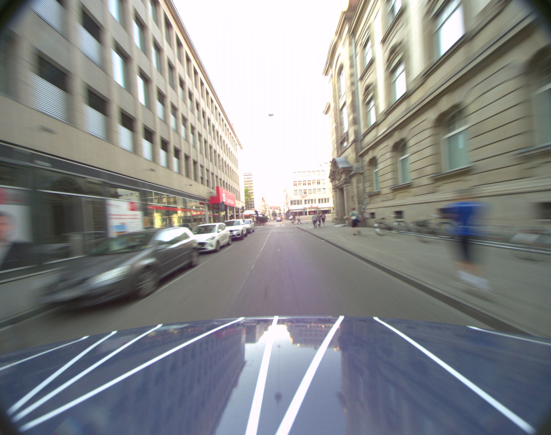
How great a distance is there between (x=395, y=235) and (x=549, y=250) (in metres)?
6.80

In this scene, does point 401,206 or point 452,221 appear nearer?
point 452,221

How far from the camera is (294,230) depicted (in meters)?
23.4

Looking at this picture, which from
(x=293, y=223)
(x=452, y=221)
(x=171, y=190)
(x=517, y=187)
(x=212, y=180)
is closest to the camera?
(x=452, y=221)

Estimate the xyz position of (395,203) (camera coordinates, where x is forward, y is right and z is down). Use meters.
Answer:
(12.24, 7.55, -1.02)

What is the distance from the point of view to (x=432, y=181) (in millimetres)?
9321

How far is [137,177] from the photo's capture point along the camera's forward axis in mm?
10778

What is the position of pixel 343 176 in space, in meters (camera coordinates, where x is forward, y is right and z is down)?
(18.60, 6.44, -4.16)

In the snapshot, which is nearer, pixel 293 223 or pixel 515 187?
pixel 515 187

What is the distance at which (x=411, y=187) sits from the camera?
10859mm

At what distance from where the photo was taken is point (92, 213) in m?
11.3

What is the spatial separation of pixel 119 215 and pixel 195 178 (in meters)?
10.8

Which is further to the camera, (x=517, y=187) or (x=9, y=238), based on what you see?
(x=517, y=187)

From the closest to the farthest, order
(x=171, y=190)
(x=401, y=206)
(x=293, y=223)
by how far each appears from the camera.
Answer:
(x=401, y=206)
(x=171, y=190)
(x=293, y=223)

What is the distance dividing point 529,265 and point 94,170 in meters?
14.7

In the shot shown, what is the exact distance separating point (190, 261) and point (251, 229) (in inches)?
574

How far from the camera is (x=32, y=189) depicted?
6.17m

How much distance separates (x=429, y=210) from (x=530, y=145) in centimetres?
396

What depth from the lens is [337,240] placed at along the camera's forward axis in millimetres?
11360

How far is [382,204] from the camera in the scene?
1397 centimetres

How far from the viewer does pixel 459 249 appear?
3211 mm

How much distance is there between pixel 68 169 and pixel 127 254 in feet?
15.7

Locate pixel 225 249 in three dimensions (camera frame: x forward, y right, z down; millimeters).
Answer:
(11389, -3039, 1737)
